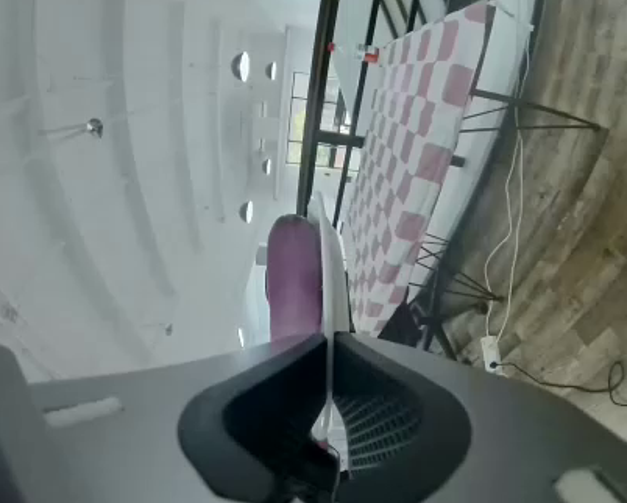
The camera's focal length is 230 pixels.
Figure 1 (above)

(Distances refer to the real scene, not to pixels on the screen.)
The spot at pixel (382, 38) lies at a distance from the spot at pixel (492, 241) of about 2.18 metres.
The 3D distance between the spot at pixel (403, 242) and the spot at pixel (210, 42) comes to 5.77 metres.
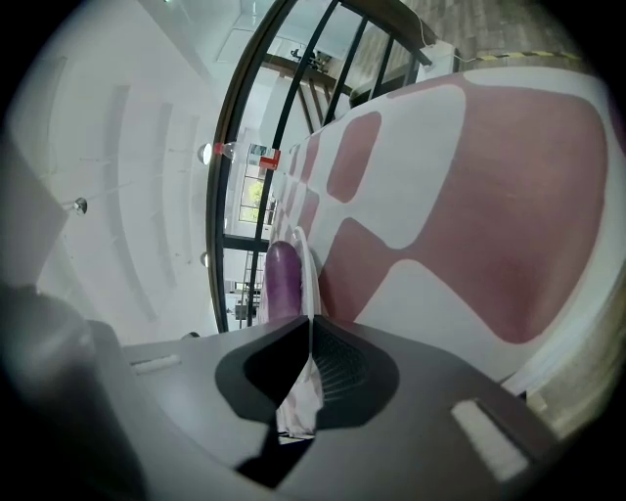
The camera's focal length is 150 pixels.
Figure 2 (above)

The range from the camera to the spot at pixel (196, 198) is 4.21 metres.
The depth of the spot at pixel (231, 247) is 0.69 metres.
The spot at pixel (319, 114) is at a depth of 1.55 metres.
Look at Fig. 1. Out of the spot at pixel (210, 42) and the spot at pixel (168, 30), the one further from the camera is the spot at pixel (210, 42).
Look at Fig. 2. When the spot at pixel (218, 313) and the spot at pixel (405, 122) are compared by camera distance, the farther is the spot at pixel (218, 313).
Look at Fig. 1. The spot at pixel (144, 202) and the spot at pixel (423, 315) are 4.18 metres apart.
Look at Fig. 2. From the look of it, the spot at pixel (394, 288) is 0.08 metres from the camera.
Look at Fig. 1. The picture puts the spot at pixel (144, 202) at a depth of 3.41 metres.
